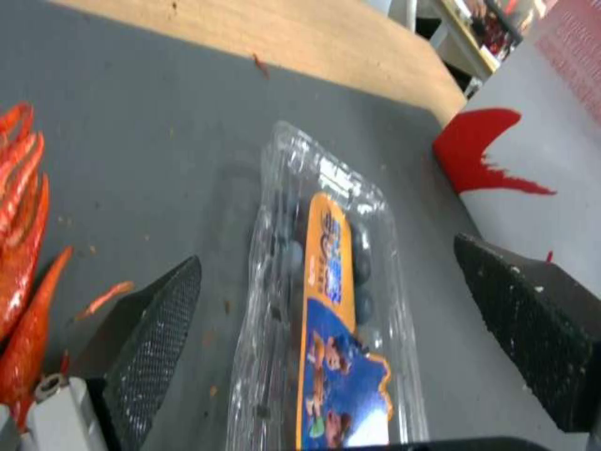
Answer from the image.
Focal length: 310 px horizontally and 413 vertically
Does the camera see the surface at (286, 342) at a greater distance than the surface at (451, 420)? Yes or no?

No.

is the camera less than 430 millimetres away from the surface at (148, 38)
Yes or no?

Yes.

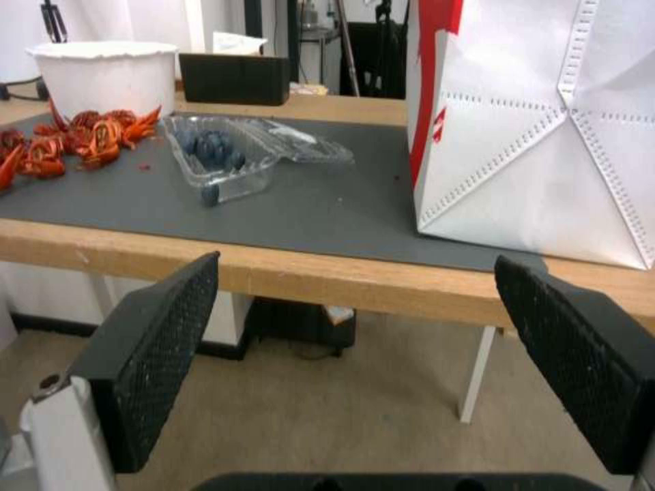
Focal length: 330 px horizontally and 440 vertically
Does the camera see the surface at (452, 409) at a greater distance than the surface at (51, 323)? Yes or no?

No.

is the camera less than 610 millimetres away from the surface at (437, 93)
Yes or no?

Yes.

